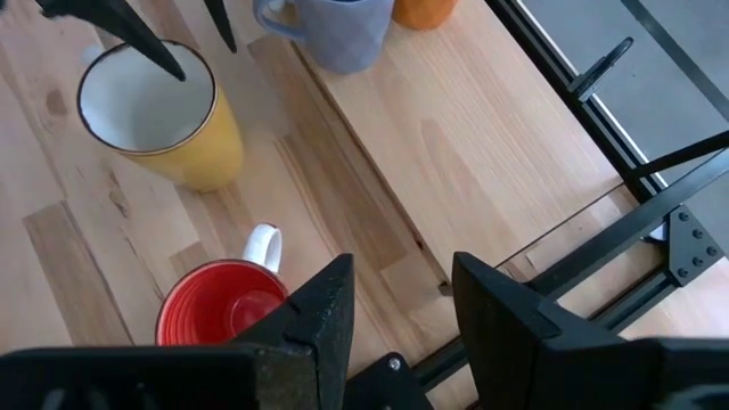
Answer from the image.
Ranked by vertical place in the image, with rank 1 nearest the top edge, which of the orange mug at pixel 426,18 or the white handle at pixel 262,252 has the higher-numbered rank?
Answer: the white handle
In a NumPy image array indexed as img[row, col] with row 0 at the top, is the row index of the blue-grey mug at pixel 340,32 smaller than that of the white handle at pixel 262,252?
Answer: yes
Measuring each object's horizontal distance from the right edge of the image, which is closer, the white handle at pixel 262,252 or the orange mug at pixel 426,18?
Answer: the orange mug
